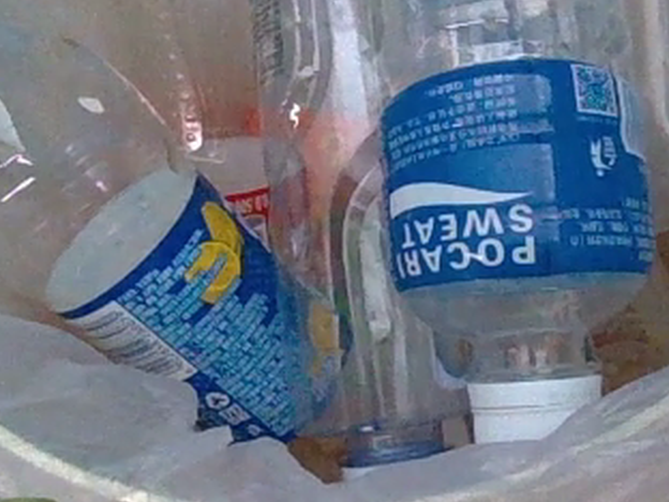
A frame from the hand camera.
[request] Is it the case that the spot at pixel (359, 230) lies farther from the camera than the spot at pixel (631, 460)?
[reply] Yes.
[request] Checking: how far is the spot at pixel (131, 211) from my camera right now? I need it in mm.
[reply] About 238 mm.
[request] What distance is the spot at pixel (95, 410) from the camera at? I need it in mm.
[reply] About 187 mm.
[request] What depth does the camera see the spot at pixel (200, 393) at? I need it in mm.
[reply] About 249 mm.
[request] For this image, determine the depth of the spot at pixel (483, 228). I need it in mm.
[reply] About 176 mm.
[request] How far is the spot at pixel (324, 50) from where the picture was taken? I need it in mm.
[reply] About 243 mm.
